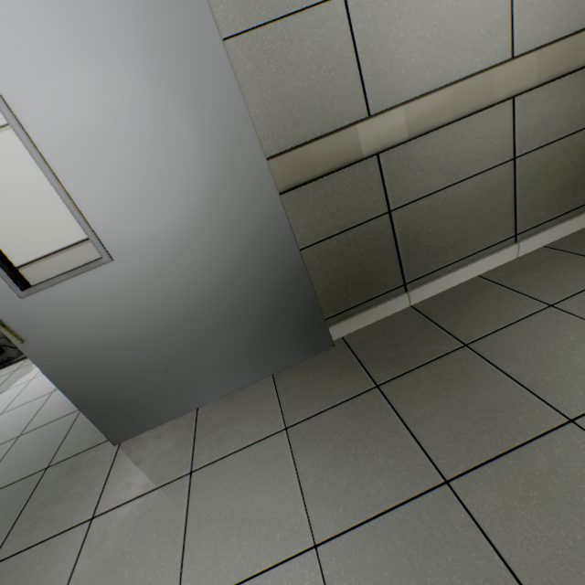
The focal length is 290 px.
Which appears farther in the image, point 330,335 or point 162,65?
point 330,335

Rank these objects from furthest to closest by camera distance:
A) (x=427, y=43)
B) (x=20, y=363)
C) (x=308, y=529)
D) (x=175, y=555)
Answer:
(x=20, y=363) → (x=427, y=43) → (x=175, y=555) → (x=308, y=529)

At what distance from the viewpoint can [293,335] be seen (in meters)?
1.74

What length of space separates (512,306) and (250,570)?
5.63 feet

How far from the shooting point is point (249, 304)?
160cm

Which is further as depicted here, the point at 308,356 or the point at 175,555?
the point at 308,356

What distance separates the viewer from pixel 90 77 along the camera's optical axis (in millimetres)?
1107

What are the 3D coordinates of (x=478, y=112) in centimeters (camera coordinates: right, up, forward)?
(100, 96, 157)

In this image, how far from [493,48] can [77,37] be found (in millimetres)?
1851

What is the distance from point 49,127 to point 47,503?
73.1 inches

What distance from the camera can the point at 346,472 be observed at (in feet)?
3.81

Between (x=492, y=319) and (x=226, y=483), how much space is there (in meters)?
1.57

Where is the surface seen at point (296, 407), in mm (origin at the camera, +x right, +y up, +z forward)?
(22, -601, 1531)

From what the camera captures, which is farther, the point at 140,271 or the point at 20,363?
the point at 20,363

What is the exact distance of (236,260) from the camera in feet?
4.91

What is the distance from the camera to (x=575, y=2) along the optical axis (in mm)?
1464

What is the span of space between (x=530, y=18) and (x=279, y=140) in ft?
4.56

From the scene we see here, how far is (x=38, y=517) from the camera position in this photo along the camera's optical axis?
4.92ft

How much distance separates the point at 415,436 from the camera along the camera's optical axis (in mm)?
1187

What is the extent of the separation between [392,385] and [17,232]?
1.88m

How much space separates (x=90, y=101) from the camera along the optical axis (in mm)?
1134

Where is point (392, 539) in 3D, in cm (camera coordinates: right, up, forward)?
(32, -79, 93)

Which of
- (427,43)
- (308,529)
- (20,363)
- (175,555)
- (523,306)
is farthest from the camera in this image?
(20,363)
